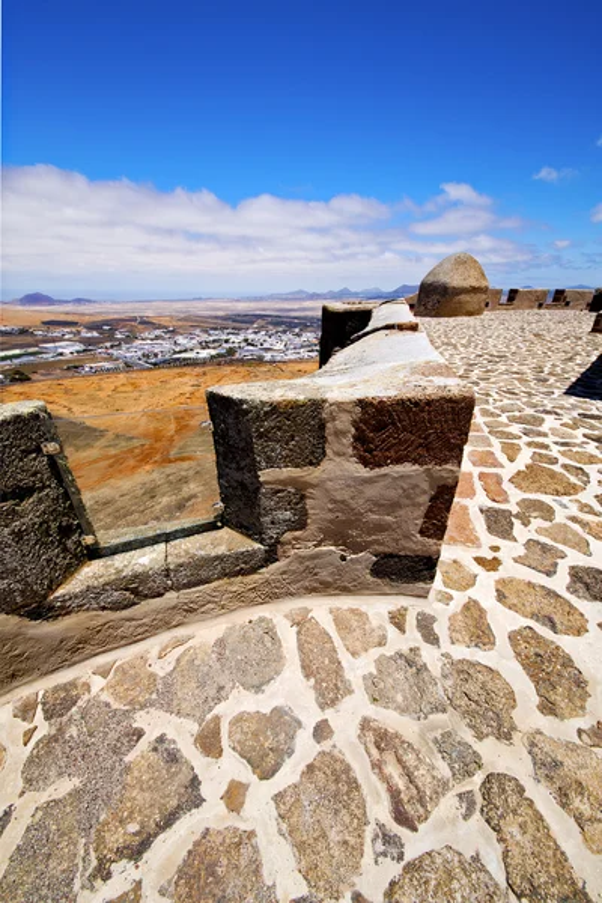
Which is more close to camera, the spot at pixel (228,614) or the spot at pixel (77,736)? Answer in a sentence.
Answer: Between the spot at pixel (228,614) and the spot at pixel (77,736), the one more in the foreground is the spot at pixel (77,736).
Please compute the straight-line distance between the spot at pixel (66,631) and the spot at pixel (157,765). (in metres) Answer in a sentence.
Answer: The spot at pixel (66,631) and the spot at pixel (157,765) sit about 0.46 m from each other.
Estimate the camera's range to the reddish brown stone at (413,431). (in metres) Answer in a sentence.
Answer: The depth at the reddish brown stone at (413,431) is 1.23 m.
What distance separates the stone parapet at (349,453) from the camera? (in metres) Answer in a sentence.
Answer: The stone parapet at (349,453) has a depth from the camera of 1.25 m.
What depth does the camera see the spot at pixel (157,765) at? (in metres) Answer in a sentence.
Answer: The distance from the camera to the spot at pixel (157,765) comes out to 1.12 m.
What depth would a depth sensor at the camera report for the spot at pixel (66,631)? (in metres) Answer in a sentence.
Answer: The picture puts the spot at pixel (66,631) at a depth of 1.27 m.
From the stone parapet at (349,453), how far is the reddish brown stone at (413,431)? (in metres) Answer in a sentence.
Answer: The vector from the stone parapet at (349,453) to the reddish brown stone at (413,431) has a length of 0.19 m.
